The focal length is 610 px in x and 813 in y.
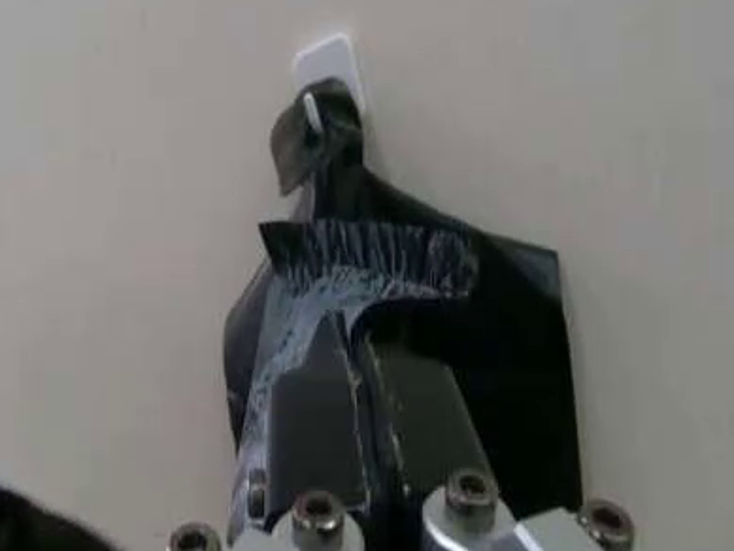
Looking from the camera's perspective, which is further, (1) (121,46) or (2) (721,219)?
(1) (121,46)

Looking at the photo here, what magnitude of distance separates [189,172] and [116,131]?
0.082m

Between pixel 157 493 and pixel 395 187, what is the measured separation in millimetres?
366

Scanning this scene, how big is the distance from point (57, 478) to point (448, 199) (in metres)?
0.519

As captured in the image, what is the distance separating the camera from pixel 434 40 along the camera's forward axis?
443mm

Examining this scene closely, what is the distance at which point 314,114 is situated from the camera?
0.429 m

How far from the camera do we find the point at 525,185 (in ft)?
1.452

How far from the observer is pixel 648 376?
0.438 m

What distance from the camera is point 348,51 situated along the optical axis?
0.458 meters

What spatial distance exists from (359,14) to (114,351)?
0.351m

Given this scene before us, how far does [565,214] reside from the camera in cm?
43.7

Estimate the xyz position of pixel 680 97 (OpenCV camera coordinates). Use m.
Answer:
(0.185, -0.078, 0.403)

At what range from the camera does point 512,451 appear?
43.9 cm

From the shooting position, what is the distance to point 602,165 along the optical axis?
425 millimetres

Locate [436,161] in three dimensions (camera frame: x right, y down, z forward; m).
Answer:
(0.048, -0.060, 0.460)

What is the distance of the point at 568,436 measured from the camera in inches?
17.14

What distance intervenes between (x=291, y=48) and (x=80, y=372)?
14.00 inches

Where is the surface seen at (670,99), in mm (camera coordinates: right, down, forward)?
(180, -78, 405)

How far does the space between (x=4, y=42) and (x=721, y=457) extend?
0.651m

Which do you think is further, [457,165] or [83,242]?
[83,242]

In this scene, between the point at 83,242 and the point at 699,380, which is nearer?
the point at 699,380
